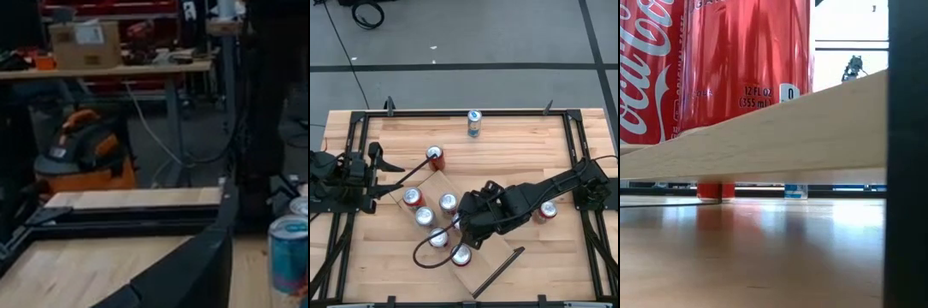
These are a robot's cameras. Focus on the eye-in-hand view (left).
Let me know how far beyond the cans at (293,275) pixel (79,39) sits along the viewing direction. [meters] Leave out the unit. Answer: 2.29
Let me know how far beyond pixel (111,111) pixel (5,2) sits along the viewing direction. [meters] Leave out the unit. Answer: 1.31
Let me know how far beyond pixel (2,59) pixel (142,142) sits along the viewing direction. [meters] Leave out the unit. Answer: 0.52
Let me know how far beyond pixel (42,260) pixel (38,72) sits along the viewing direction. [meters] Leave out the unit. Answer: 2.09
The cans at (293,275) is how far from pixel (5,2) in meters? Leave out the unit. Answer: 3.89
